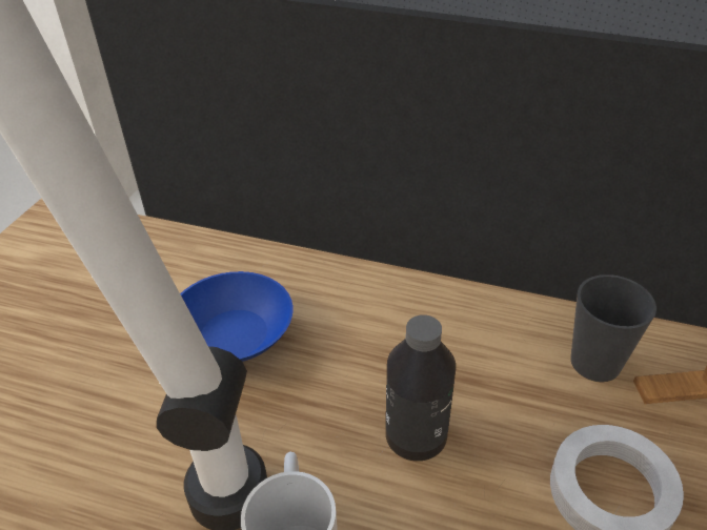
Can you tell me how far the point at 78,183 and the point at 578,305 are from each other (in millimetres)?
479

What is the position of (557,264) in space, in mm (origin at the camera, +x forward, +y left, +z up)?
(1019, -315, 1)

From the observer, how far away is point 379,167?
3.315 ft

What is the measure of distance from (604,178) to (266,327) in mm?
501

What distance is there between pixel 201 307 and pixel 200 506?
261mm

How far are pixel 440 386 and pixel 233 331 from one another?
0.940 ft

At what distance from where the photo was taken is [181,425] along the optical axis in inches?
19.37

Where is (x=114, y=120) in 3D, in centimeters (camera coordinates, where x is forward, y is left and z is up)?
(222.0, 77.8, 47.1)

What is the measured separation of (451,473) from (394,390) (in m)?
0.110

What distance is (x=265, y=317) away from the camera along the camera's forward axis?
77.1cm

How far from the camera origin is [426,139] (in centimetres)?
95.2

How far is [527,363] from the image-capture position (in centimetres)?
71.8

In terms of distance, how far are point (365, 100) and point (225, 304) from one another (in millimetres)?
361

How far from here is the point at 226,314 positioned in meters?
0.779

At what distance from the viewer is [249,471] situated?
0.590 metres

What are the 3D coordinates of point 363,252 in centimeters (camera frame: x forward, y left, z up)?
(113.3, -1.7, 2.1)

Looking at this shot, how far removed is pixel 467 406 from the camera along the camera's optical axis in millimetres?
677

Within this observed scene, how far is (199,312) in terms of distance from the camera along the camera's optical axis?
2.527 feet
